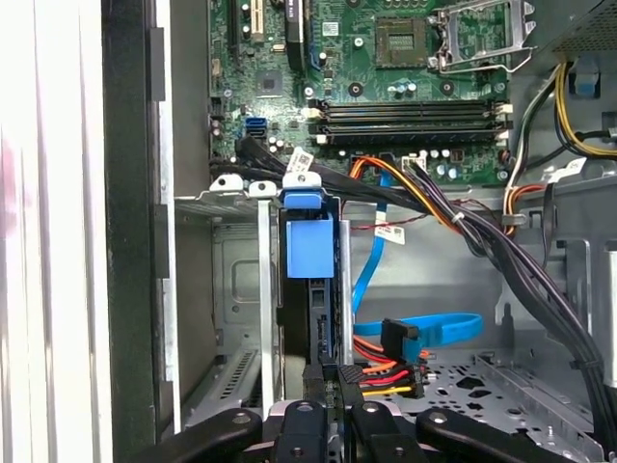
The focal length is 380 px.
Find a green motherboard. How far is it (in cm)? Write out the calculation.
Position in the image: (369, 48)
Endpoints: (211, 92), (507, 92)
Apparent size = 507 - 211 = 296 px
Actual size ≈ 24.4 cm
Distance = focal length × actual size / apparent size = 380 × 24.4 / 296 = 31.3 cm
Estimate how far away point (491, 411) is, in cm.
23.5
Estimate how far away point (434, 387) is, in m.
0.276
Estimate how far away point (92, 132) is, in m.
0.336
